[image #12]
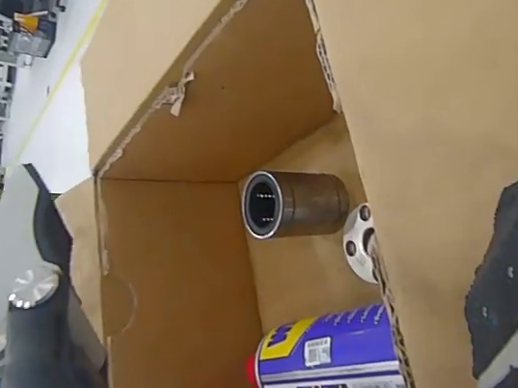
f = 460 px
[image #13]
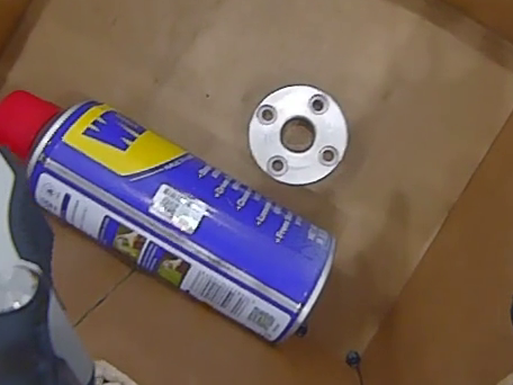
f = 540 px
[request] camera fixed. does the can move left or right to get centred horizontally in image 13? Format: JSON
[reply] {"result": "right"}
